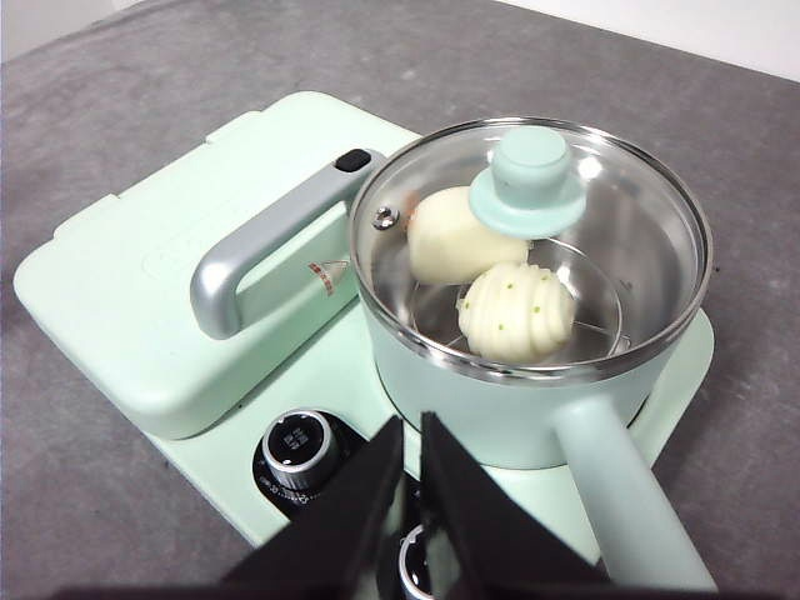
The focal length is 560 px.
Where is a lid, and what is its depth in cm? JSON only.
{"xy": [531, 249], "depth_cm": 30.5}
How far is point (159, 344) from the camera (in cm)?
29.1
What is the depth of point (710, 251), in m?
0.24
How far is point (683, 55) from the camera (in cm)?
60.6
